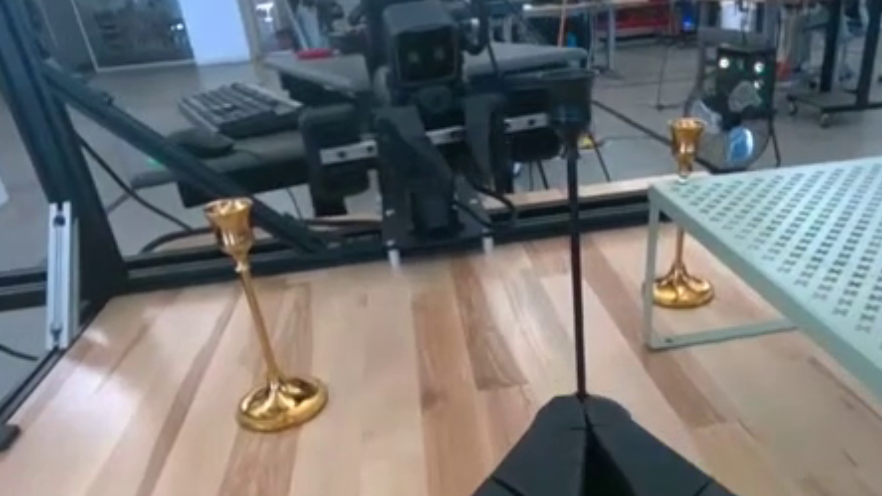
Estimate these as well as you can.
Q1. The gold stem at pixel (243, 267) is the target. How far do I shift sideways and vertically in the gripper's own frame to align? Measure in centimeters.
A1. 19.8 cm to the left, 6.8 cm down

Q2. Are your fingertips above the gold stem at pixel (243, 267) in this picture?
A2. no

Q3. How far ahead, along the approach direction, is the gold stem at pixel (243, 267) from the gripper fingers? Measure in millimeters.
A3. 323 mm

